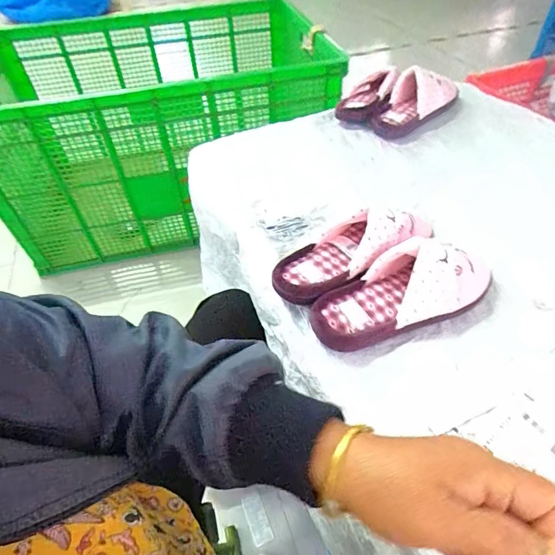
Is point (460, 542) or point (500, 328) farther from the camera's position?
point (500, 328)

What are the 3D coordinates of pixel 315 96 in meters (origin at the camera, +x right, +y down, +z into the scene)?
(0.104, -0.487, 1.059)

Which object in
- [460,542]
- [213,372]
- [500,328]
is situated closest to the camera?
[460,542]

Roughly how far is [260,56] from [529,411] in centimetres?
163.8

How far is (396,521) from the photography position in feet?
0.685

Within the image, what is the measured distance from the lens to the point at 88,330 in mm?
273

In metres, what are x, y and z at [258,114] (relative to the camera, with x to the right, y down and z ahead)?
(-0.052, -0.453, 1.092)

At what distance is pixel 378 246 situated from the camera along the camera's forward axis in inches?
18.97

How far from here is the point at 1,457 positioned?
0.576 feet

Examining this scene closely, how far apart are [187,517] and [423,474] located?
0.235m

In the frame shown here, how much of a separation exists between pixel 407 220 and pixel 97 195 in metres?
0.902

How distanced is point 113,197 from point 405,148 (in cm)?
79.5

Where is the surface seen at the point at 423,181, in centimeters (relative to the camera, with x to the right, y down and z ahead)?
(23.8, -15.6, 64.0)

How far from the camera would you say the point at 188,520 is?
347mm

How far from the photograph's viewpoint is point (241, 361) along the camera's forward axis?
0.290 m

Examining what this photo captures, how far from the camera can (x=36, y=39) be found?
1153 millimetres

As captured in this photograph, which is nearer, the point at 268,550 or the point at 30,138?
the point at 268,550

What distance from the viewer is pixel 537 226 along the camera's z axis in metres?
0.590

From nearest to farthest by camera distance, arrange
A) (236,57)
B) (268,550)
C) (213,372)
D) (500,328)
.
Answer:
(213,372) < (500,328) < (268,550) < (236,57)

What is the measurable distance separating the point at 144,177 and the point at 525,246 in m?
0.912

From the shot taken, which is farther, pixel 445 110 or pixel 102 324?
pixel 445 110

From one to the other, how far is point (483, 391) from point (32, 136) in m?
1.036

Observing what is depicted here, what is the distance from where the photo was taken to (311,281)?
18.67 inches
